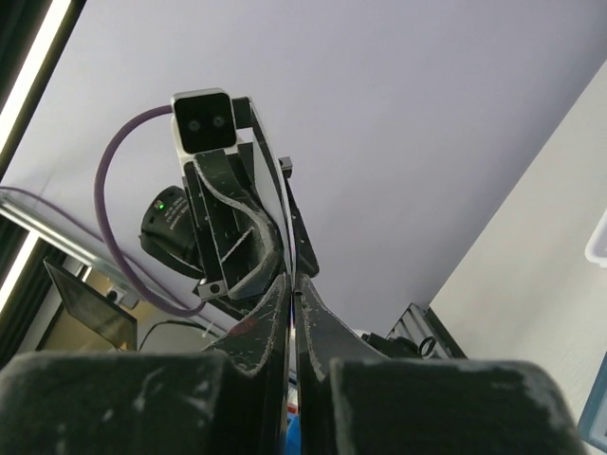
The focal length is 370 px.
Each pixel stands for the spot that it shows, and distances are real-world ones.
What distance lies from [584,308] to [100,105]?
900 mm

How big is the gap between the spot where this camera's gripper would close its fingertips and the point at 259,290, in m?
0.072

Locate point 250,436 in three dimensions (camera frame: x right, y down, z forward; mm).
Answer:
(-8, 30, 54)

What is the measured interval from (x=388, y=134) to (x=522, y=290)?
1.311ft

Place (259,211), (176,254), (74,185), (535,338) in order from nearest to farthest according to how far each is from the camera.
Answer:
(259,211) → (176,254) → (535,338) → (74,185)

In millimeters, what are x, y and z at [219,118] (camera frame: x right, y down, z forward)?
(-63, -84, 277)

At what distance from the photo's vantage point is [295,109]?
0.767 m

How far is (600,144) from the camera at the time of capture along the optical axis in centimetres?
54.9

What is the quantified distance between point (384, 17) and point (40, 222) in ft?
2.781

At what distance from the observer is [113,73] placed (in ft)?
2.490

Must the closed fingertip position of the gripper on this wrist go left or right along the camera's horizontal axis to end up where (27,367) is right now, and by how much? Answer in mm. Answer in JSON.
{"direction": "left", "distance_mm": 21}

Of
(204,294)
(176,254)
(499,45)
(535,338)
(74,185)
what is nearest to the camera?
(204,294)

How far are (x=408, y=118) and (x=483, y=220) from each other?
271 millimetres

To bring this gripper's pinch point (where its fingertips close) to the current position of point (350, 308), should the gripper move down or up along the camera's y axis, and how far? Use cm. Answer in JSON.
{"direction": "down", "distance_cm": 15.7}

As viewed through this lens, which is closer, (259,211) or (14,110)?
(259,211)

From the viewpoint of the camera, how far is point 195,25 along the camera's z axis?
2.421 ft

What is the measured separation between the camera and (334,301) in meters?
0.845

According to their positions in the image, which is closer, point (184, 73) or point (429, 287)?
point (184, 73)

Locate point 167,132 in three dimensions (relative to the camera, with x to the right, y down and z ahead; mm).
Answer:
(-280, -203, 762)

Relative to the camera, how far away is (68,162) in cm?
80.2

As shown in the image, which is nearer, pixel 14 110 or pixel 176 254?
pixel 176 254

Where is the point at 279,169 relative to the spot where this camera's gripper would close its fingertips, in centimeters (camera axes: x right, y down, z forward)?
(-1.1, -5.9, 8.4)

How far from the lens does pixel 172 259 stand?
0.329 metres

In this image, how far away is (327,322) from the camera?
0.094m

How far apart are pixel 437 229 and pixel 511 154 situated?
21.4cm

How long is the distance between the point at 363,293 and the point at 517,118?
19.09 inches

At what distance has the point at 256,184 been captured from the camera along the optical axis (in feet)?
0.748
